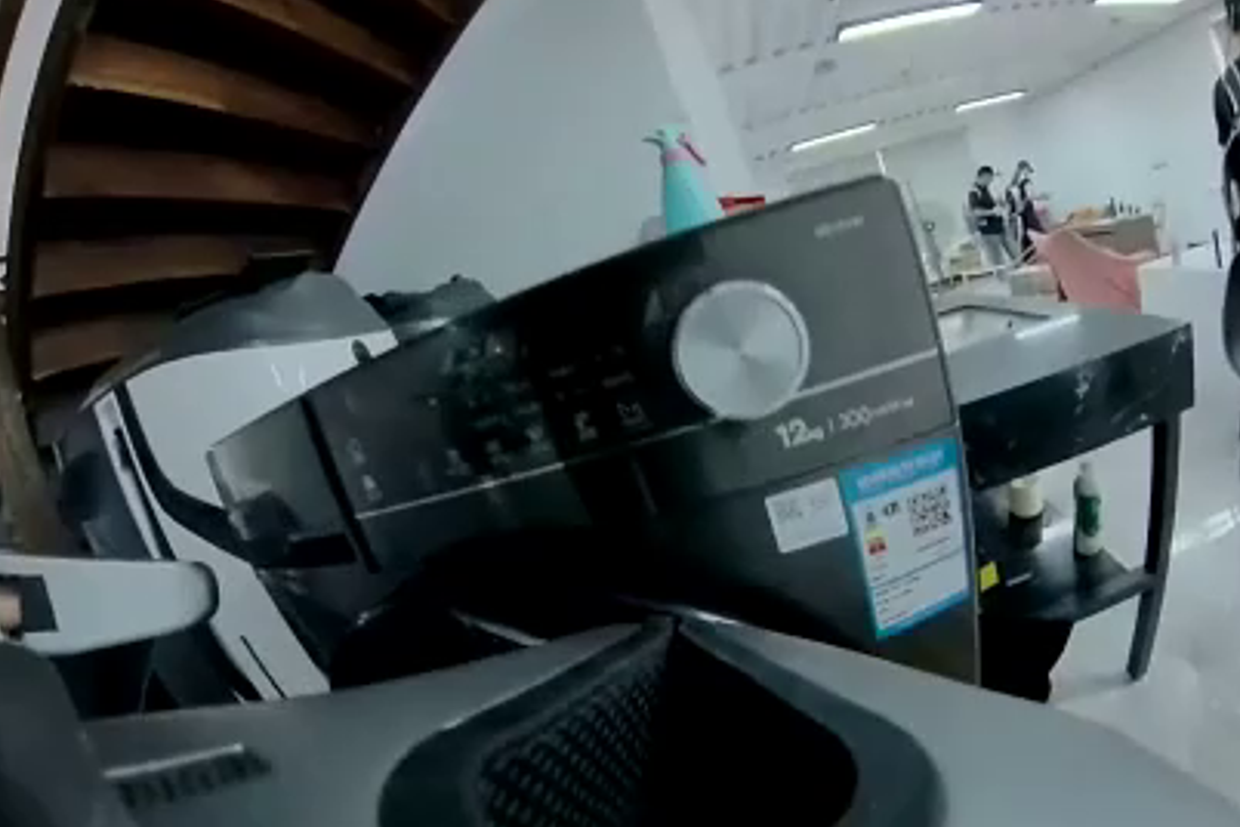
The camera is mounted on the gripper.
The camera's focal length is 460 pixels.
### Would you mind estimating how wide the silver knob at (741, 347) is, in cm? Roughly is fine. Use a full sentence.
The real-world width of the silver knob at (741, 347) is close to 7 cm.

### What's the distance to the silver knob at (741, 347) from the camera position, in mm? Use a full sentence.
The z-distance from the camera to the silver knob at (741, 347) is 214 mm.

